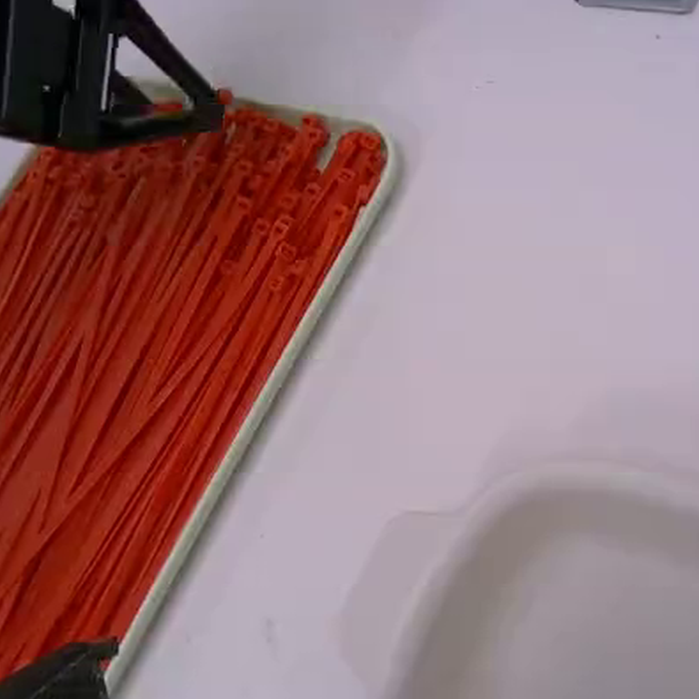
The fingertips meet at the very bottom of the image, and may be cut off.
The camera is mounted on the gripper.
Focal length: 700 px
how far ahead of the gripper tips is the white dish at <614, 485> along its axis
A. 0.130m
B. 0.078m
A
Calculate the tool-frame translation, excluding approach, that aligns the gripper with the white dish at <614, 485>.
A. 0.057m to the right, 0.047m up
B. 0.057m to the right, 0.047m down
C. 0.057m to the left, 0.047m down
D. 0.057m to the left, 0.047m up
B
